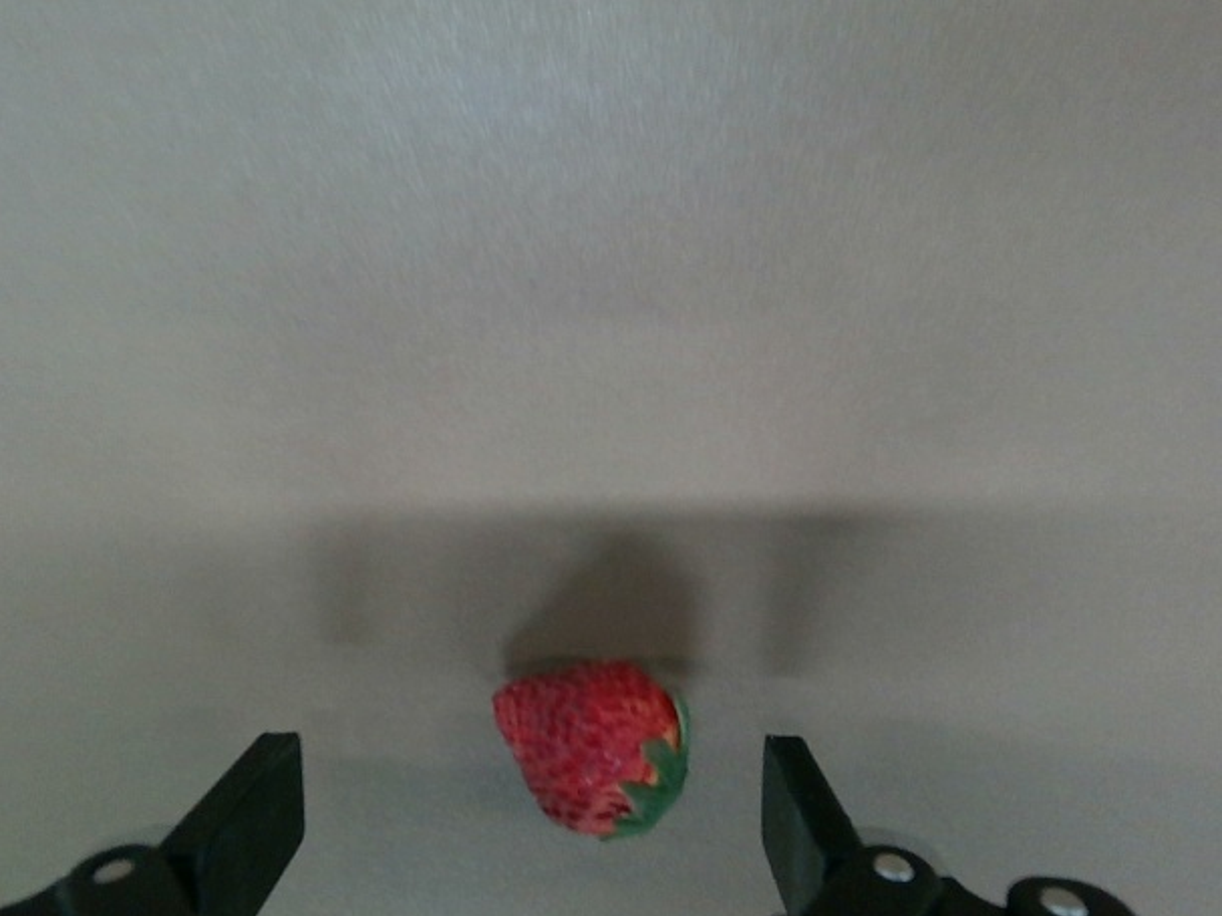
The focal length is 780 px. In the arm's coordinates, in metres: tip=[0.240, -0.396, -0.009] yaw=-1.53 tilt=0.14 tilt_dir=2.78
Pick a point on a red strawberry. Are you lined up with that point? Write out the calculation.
Red strawberry: pixel (598, 735)
Spot straight below the gripper: (535, 752)
Error right in the image ≈ 0.015 m
Error up in the image ≈ 0.018 m
Image right, in the arm's axes = (cos(yaw), sin(yaw)) = (cos(-1.53), sin(-1.53)) = (0.041, -0.999)
Image up, in the arm's axes = (-sin(yaw), cos(yaw)) = (0.999, 0.041)
Move = error right × image right + error up × image up = 0.015 × (0.041, -0.999) + 0.018 × (0.999, 0.041) = (0.019, -0.014) m
Target = tip + move = (0.240, -0.396) + (0.019, -0.014) = (0.259, -0.410) m
Distance to move = √(0.019² + (-0.014)²) = 0.024 m
Lined up (within 0.02 m)? 0.024 ≥ 0.02, so no
